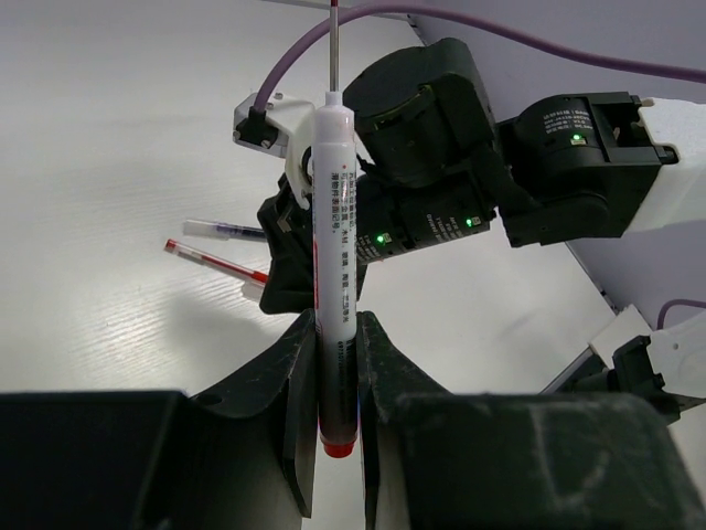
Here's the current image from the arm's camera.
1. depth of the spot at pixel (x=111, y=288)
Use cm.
35.7 centimetres
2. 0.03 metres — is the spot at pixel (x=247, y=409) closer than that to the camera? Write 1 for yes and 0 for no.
0
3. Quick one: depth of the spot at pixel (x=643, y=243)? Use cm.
72.7 centimetres
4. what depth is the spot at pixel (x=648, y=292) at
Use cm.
74.3 centimetres
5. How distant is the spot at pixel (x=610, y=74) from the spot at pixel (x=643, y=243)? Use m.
0.285 metres
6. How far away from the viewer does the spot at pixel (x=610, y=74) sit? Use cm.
69.8 centimetres
